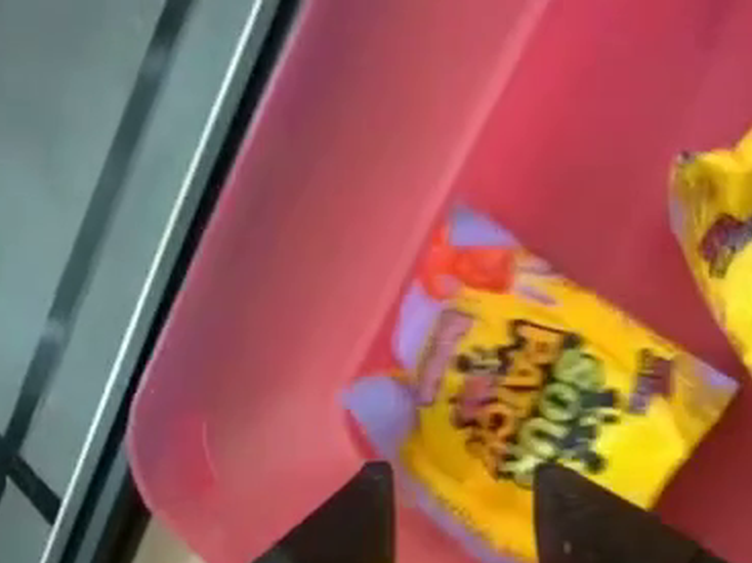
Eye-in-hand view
**Tell me whether the yellow packet at 550,406 is left or right of the end effector. Reply in plain English.**
It's right for the yellow packet at 550,406.

**Where along the depth axis is the yellow packet at 550,406, counting from the camera? Reply in plain English.**
I'd say 15.5 cm.

